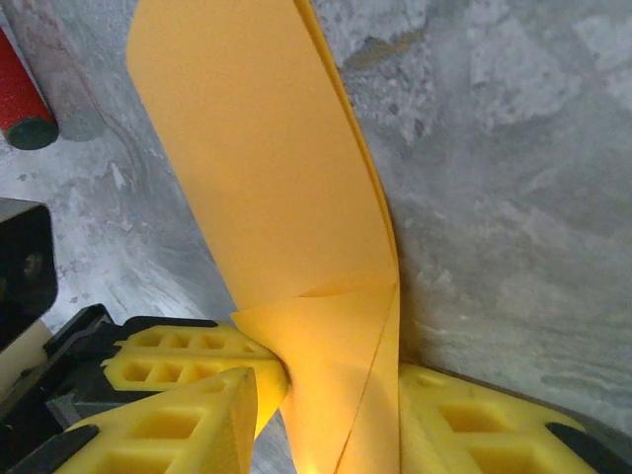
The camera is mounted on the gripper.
Query: so is the paper located at x=238, y=83 left of the tool tip or what
(A) No (B) Yes
Result: (B) Yes
Query: Does aligning the hand with the red tube located at x=27, y=123 involve moving right?
(A) No (B) Yes
Result: (A) No
Query: Looking down the gripper's axis, how far ahead of the tips is the red tube located at x=27, y=123?
(A) 4.6 inches (B) 9.8 inches
Result: (B) 9.8 inches
Query: How far is the red tube located at x=27, y=123 displaced vertically from the end effector's aim, in the end effector frame?
(A) down by 0.9 inches (B) up by 0.9 inches
Result: (B) up by 0.9 inches
